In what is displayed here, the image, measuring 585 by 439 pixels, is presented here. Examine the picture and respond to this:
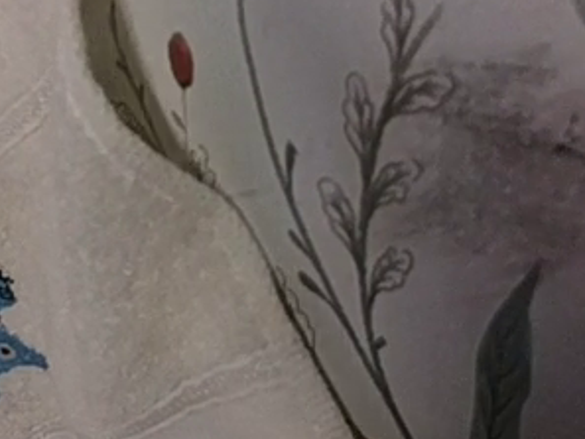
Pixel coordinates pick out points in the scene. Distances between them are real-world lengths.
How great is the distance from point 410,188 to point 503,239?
0.041ft

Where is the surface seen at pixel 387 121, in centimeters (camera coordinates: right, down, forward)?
(1.1, -1.1, 7.5)

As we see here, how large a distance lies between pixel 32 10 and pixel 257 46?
0.05 metres

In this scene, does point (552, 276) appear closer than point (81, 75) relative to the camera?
Yes

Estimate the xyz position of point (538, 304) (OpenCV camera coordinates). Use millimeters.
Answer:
(27, 9, 69)

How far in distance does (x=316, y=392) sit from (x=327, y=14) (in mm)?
55

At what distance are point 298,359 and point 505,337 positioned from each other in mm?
35

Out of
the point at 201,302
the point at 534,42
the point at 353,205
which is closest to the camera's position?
the point at 534,42

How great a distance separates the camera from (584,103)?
59 mm

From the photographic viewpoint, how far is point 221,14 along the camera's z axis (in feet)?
0.28

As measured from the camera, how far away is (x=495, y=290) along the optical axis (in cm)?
7.2

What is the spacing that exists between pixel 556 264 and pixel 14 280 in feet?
0.33

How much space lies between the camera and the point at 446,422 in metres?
0.08

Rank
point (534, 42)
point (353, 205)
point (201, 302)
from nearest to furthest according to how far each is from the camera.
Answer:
point (534, 42) < point (353, 205) < point (201, 302)

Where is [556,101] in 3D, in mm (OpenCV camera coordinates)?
(25, -11, 60)

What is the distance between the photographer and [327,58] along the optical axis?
7.7cm

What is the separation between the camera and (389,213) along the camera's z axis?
0.08 m

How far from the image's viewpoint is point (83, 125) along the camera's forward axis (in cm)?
10.3

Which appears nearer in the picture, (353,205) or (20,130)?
(353,205)

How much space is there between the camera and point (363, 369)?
0.09 meters

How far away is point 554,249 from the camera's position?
6.6 centimetres
